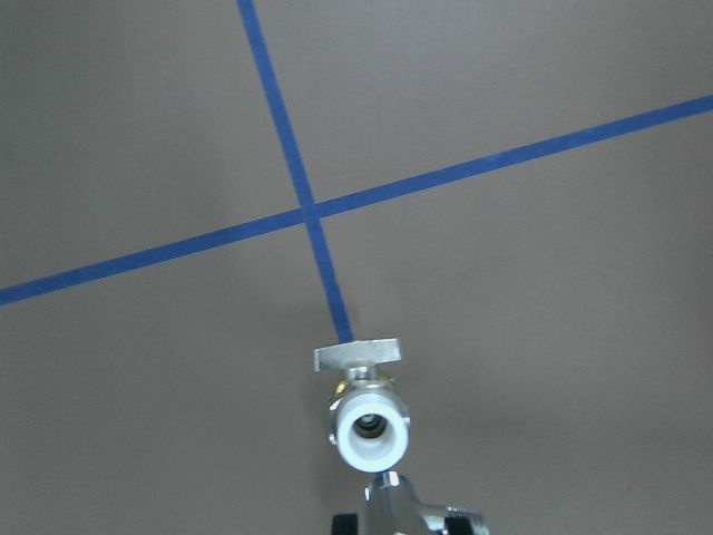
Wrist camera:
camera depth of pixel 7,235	32.9 centimetres
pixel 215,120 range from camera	33.1 centimetres
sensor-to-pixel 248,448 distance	33.6 centimetres
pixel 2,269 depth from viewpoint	32.9 centimetres
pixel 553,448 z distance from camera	34.2 centimetres
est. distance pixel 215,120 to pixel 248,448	21.4 centimetres
